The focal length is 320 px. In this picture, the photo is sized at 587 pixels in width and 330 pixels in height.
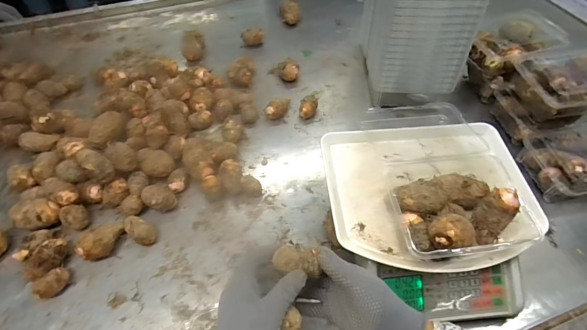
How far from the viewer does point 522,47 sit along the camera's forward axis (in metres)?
0.69

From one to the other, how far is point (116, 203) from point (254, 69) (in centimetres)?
47.6

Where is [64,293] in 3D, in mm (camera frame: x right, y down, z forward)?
(-368, 208, 510)

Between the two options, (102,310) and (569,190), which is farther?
(569,190)

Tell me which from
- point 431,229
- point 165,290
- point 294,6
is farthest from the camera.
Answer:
point 294,6

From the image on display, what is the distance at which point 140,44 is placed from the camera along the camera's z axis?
873mm

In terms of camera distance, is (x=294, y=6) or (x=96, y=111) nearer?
(x=96, y=111)

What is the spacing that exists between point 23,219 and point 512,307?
0.80m

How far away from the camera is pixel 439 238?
0.38 meters

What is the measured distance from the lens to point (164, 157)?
58.4 centimetres

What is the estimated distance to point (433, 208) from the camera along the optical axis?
40.9 cm

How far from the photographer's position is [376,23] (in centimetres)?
67.3

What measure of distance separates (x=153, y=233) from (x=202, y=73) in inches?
15.59

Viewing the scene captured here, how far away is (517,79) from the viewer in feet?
2.15

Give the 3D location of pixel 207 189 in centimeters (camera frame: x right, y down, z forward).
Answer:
(-15.4, 4.5, 56.5)

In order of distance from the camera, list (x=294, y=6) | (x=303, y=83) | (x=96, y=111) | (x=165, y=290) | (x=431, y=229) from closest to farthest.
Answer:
(x=431, y=229) < (x=165, y=290) < (x=96, y=111) < (x=303, y=83) < (x=294, y=6)

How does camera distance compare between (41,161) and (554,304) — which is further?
(41,161)

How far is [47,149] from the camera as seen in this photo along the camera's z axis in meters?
0.65

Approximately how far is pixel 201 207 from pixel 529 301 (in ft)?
1.88

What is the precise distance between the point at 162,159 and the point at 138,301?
241 mm

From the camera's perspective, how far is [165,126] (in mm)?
633

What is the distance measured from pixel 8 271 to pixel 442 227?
68.7 centimetres

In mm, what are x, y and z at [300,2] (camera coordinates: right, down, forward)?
(22, -531, 1036)
